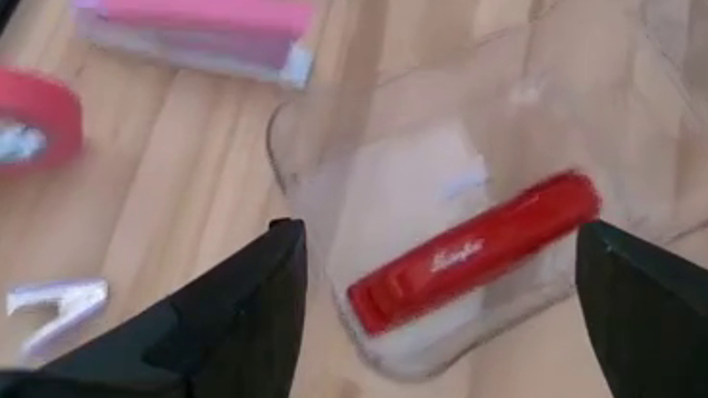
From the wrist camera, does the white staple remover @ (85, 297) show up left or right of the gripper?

left

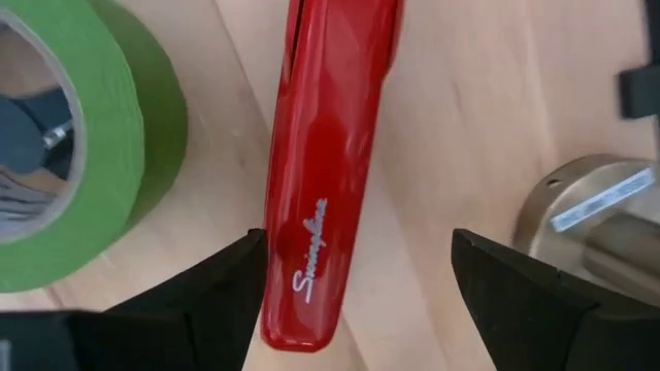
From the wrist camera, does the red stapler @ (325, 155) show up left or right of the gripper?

left

